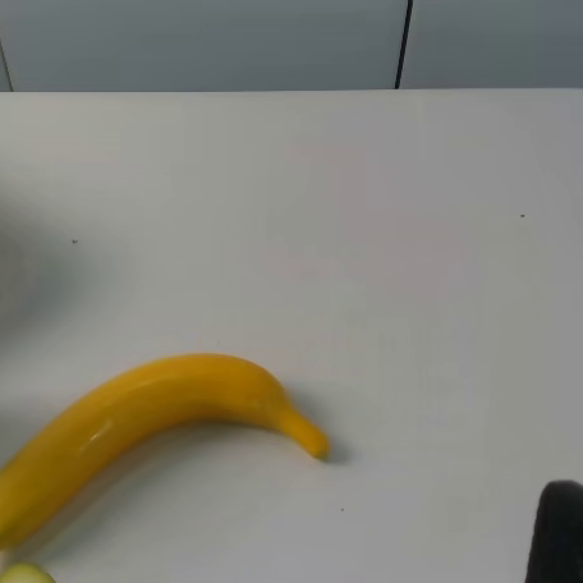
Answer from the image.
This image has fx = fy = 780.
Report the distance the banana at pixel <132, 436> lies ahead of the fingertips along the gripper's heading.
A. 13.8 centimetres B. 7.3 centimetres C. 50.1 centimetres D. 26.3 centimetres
D
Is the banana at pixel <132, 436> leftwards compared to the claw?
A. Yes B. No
A
